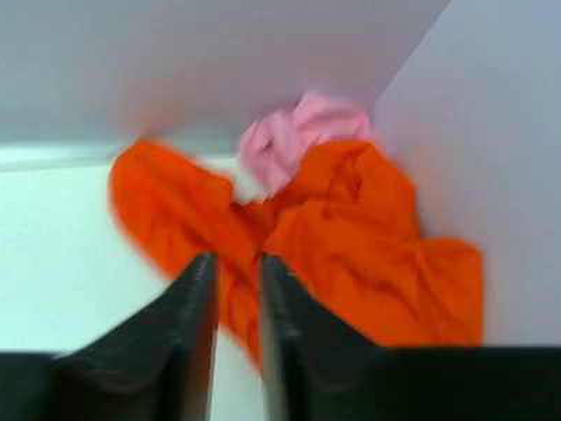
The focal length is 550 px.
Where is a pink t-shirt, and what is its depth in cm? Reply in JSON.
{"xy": [300, 133], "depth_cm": 50.8}
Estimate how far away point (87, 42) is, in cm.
39.1
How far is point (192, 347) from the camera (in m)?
0.089
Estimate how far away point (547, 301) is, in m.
0.349
